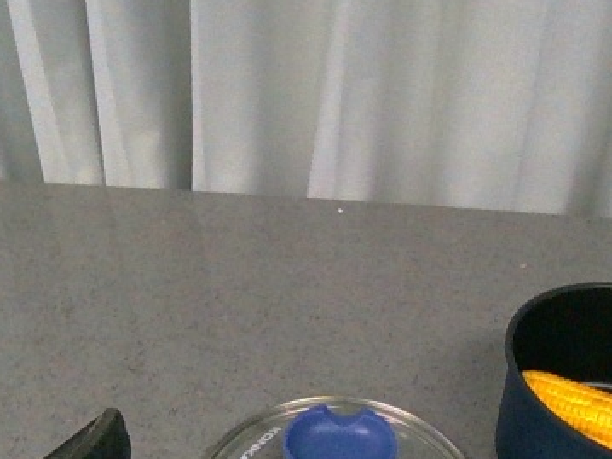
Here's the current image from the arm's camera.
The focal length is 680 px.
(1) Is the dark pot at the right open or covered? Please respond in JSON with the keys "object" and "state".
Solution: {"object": "dark pot", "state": "open"}
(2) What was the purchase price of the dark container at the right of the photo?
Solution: The price of the container cannot be determined from the photo.
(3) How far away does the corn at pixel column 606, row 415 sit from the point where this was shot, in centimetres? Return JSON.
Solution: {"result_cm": 35.6}
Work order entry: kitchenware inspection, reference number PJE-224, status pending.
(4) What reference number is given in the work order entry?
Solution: PJE-224
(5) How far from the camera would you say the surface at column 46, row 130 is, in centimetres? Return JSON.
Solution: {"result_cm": 74.5}
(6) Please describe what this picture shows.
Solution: The picture shows a grey speckled surface in front of pale curtains, with a dark pot holding a yellow corn cob at the right and a round metallic lid with a blue knob at the bottom.
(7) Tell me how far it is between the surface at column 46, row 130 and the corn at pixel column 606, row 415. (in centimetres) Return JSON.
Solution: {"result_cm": 62.0}
